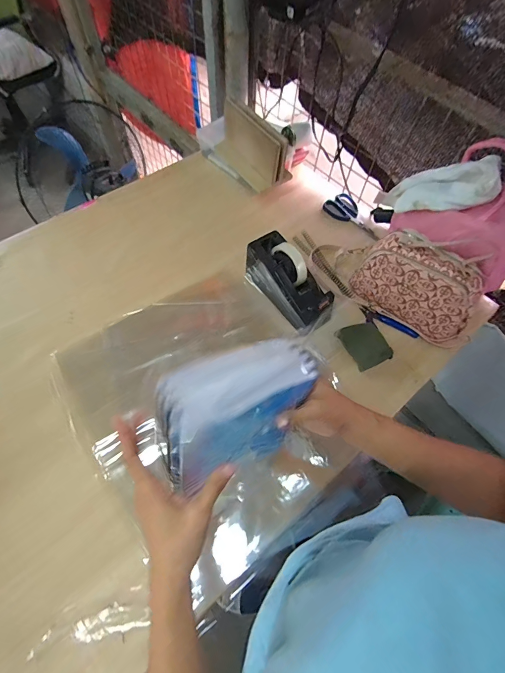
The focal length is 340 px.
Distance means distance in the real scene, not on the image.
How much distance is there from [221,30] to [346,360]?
0.89m

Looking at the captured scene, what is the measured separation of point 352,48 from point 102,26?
1.35 metres

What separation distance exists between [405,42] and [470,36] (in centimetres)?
13.6

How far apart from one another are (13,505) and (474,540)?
0.64 metres

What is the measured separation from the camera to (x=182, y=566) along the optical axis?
0.30 metres

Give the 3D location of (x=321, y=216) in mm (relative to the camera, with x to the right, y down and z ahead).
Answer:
(178, -309, 872)

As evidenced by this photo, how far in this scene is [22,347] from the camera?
67.1 centimetres

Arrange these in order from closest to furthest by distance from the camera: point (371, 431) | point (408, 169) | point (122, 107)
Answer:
1. point (371, 431)
2. point (408, 169)
3. point (122, 107)

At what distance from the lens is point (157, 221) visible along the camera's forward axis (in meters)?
0.83

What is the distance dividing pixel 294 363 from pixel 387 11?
0.75 m

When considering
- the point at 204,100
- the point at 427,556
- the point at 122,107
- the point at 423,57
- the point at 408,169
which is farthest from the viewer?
the point at 122,107

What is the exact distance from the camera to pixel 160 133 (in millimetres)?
1520

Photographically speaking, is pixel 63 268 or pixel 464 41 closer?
pixel 464 41

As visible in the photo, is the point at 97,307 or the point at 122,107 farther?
the point at 122,107

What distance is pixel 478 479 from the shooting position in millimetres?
373

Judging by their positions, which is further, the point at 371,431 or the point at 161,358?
the point at 161,358

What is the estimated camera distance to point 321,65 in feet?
2.60

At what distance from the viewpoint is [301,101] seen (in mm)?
910

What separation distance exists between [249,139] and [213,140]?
14.9 cm

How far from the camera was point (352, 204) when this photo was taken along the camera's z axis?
897mm

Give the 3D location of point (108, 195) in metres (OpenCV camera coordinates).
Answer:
(-0.372, -0.366, 0.877)

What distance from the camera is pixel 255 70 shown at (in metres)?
0.96

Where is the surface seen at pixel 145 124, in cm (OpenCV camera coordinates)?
(-51.1, -101.5, 162.3)
